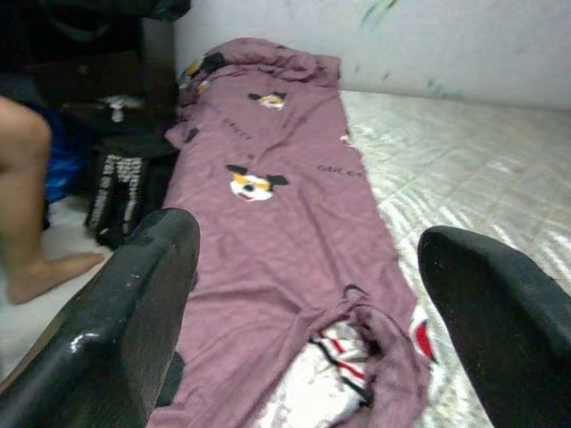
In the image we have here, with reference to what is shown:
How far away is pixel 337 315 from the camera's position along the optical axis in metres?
0.433

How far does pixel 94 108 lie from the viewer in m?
1.012

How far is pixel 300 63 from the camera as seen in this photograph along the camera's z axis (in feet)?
4.111

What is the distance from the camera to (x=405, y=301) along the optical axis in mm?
537

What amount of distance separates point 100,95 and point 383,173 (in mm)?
793

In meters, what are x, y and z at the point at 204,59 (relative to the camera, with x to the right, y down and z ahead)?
(-0.289, -0.528, 1.241)

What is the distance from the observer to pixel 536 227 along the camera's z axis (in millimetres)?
785

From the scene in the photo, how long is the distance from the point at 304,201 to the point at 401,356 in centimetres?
40.5

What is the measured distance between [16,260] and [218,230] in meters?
0.587

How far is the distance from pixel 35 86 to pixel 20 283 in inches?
20.08

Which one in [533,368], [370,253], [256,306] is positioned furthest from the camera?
[370,253]

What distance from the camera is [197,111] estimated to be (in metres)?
1.078

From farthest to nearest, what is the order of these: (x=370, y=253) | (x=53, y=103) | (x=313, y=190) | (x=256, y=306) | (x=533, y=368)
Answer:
1. (x=53, y=103)
2. (x=313, y=190)
3. (x=370, y=253)
4. (x=256, y=306)
5. (x=533, y=368)

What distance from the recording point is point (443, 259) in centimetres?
8.9

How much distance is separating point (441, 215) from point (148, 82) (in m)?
0.840

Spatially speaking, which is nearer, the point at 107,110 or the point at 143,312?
the point at 143,312

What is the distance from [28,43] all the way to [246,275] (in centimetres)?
83.5

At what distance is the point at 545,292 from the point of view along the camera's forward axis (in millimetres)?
64

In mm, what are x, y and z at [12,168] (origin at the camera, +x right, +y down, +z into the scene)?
(-598, -95, 781)

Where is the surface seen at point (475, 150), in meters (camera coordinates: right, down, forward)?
(0.558, -0.187, 1.080)

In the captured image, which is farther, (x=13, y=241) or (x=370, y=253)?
(x=13, y=241)

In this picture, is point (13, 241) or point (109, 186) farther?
point (109, 186)

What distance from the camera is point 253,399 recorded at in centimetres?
34.5
